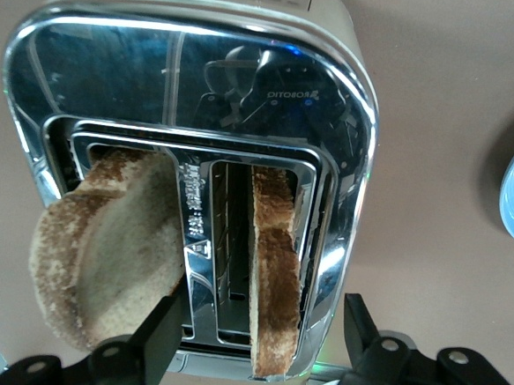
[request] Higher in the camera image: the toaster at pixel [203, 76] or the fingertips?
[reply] The toaster at pixel [203, 76]
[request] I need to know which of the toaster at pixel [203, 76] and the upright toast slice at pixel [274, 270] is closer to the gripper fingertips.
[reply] The upright toast slice
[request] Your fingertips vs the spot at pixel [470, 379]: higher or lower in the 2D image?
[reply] Higher
